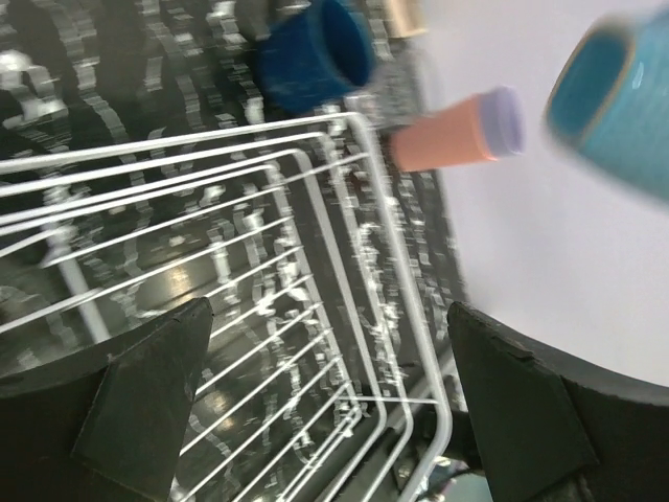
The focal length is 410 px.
From this vantage point, how far off is the salmon pink cup at pixel [444, 136] in centimetres? 52.8 cm
Depth reading at the dark blue cup at pixel [314, 47] in centimetres? 35.1 cm
Compute the norm of the vector from the dark blue cup at pixel [314, 47] to the salmon pink cup at pixel [444, 136]. In centimetres, please. 24.0 cm
Does the surface at [0, 133] sit beyond the 20 cm mark from the camera? Answer yes or no. yes
Depth estimate for the surface at [73, 231], please. In centimetres, please. 26.3 cm
Find the distance between the surface at [579, 481] and the camera. In centimetres, please. 7.3 cm
Give me the difference in range between the surface at [301, 333] and the surface at [213, 198], the first being farther. In centimetres, please. 6.4 cm
how far between the surface at [301, 333] and the surface at [579, 481]
In centimetres, please. 35.0 cm
